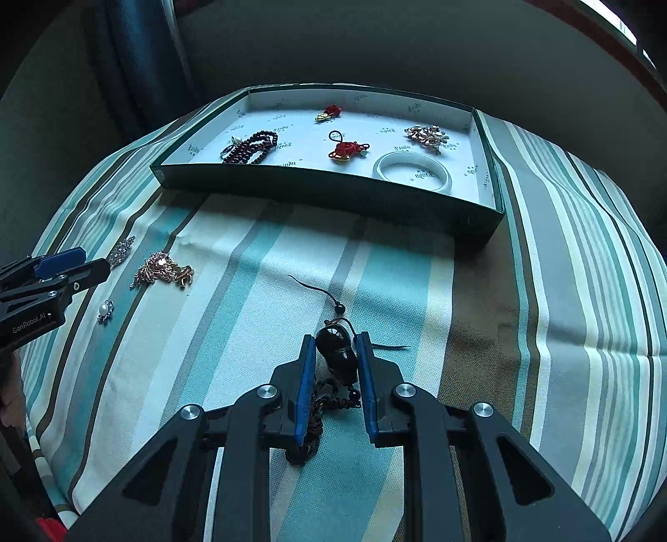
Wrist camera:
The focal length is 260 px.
the depth at the desk near (542,334), in inches? Answer in JSON.
Answer: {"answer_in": 5.0}
Between the spot at (419,119) and the black pendant near (337,355), which is nearer the lens? Answer in JSON.
Answer: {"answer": "black pendant near (337,355)"}
Camera-to-spot at (227,188) range, in inches? Answer in JSON.
Answer: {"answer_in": 8.0}
Is the distance from the camera to the gold flower brooch near (427,135) greater than the distance to the shallow dark green box near (325,191)? Answer in JSON.
Answer: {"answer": true}
